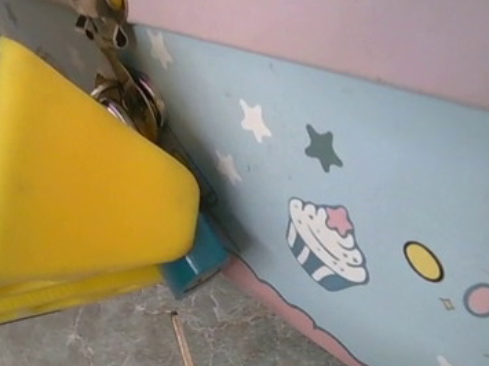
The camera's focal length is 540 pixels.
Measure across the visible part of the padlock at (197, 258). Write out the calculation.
Actual span ≈ 1.5 cm
Endpoints: (173, 294), (216, 232)
Span in pixels = √((216 − 173)² + (294 − 232)²) = 75 px
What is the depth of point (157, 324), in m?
0.216
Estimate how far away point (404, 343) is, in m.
0.084
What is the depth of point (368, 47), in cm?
6.0
